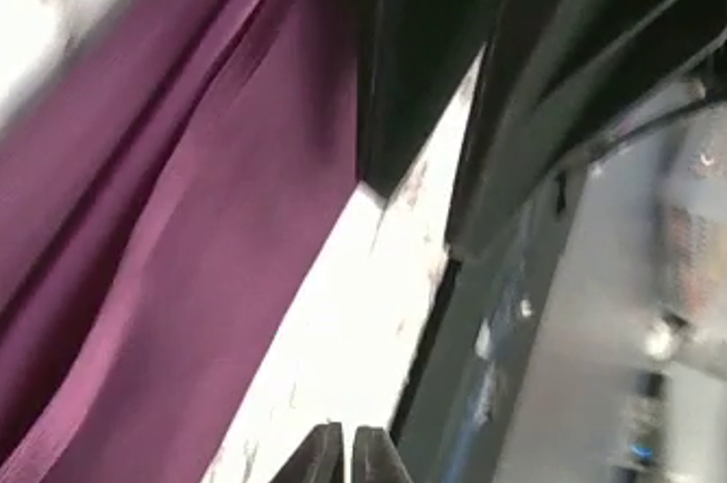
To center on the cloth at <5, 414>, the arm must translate left.
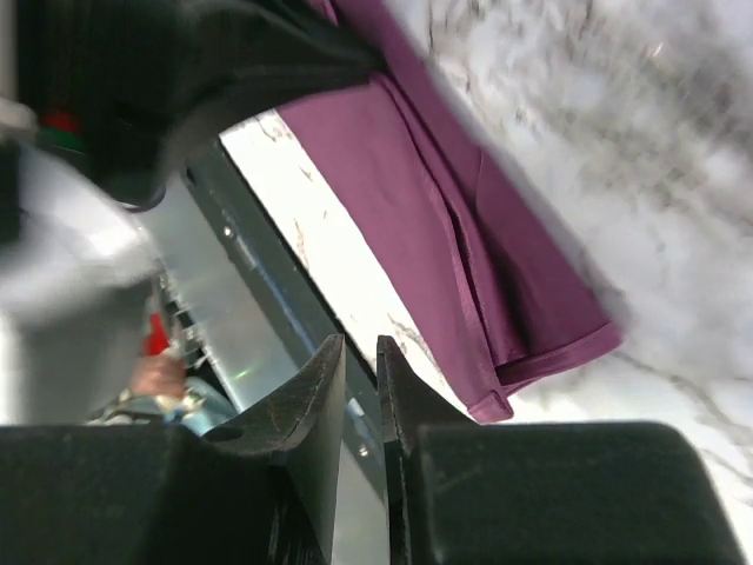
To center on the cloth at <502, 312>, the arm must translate right.
